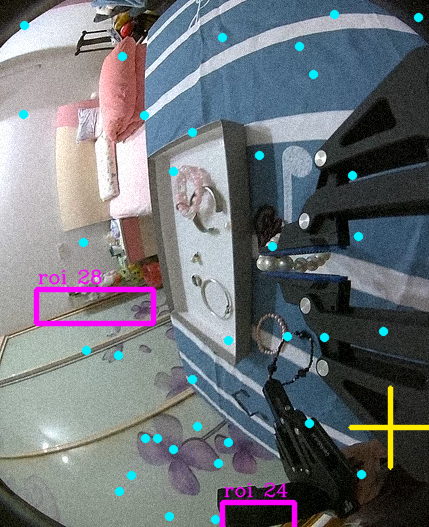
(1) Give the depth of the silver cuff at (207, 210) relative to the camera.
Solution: That's 28.3 cm.
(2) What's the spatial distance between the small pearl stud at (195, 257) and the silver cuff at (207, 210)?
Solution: The distance is about 8.7 cm.
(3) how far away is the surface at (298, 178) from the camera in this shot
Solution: 16.9 cm from the camera.
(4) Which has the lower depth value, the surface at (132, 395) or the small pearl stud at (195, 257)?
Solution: The small pearl stud at (195, 257), it seems.
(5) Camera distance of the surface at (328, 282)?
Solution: That's 6.9 cm.
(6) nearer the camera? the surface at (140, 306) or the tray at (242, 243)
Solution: The tray at (242, 243) is the nearer one.
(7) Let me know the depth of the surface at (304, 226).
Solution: Estimated at 7.6 cm.
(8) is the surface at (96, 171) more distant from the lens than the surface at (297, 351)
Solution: yes
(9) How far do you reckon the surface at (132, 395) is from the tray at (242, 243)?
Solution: Around 120.6 cm.
